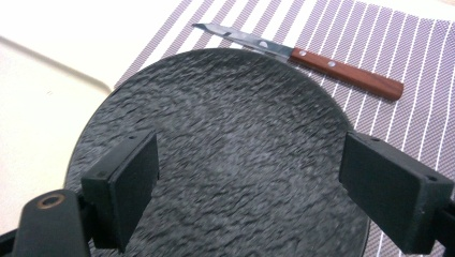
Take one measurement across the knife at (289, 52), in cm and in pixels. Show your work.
Physical size ~ 19.3 cm
Edge pixels: (206, 23), (402, 93)
Apparent size = sqrt((402 - 206)**2 + (93 - 23)**2) = 208 px
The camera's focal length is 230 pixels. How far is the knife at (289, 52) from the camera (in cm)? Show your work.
Depth = focal length * physical size / apparent size = 230 * 19.3 / 208 = 21.3 cm
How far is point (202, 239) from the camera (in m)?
0.16
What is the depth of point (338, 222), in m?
0.15
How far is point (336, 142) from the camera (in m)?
0.17
